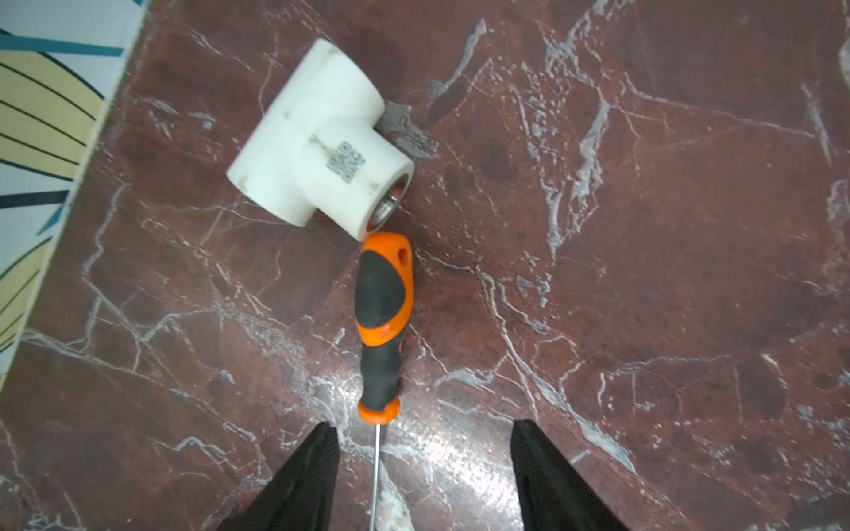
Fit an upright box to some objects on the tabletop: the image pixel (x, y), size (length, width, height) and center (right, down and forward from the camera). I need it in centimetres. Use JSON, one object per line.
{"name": "white plastic pipe tee", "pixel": [317, 144], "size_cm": [6.0, 5.4, 3.7], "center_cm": [-3.5, -4.0, 12.6]}

